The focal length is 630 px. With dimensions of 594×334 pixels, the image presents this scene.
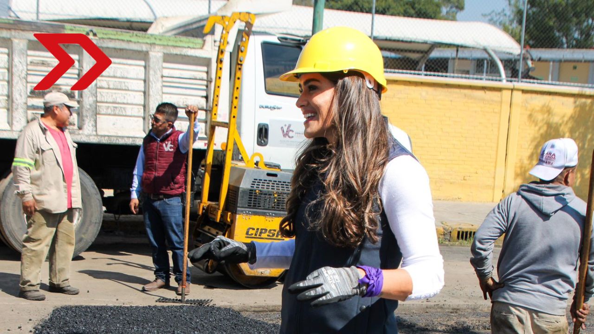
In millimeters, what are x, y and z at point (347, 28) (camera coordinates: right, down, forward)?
(174, -481, 2180)

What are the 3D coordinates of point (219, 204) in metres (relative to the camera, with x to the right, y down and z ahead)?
(-0.81, 0.39, 6.55)

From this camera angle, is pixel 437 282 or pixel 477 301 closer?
pixel 437 282

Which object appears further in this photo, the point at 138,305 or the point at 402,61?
the point at 402,61

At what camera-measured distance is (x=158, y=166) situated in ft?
20.5

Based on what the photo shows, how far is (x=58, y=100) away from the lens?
19.1ft

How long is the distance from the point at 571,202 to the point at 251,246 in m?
2.06

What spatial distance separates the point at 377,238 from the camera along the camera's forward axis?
1.92 meters

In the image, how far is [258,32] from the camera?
7.61 m

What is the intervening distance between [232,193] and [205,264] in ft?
6.53

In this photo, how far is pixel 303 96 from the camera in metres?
2.11

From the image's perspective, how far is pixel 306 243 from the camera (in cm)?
205

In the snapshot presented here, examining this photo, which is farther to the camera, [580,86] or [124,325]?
[580,86]

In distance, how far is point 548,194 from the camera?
349 centimetres

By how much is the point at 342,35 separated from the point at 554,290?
216 centimetres

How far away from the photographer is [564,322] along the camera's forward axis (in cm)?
349

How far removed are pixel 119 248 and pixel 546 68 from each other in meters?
20.2

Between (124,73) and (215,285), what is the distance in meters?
2.64

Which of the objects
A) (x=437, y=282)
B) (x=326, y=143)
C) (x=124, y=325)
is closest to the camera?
(x=437, y=282)

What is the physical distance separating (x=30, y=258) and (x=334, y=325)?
4534mm

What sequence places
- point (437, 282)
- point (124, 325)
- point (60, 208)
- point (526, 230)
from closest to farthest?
point (437, 282), point (526, 230), point (124, 325), point (60, 208)

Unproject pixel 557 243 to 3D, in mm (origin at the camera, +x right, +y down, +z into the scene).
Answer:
(1424, 420, 3445)

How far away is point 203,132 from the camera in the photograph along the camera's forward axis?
7.55 m
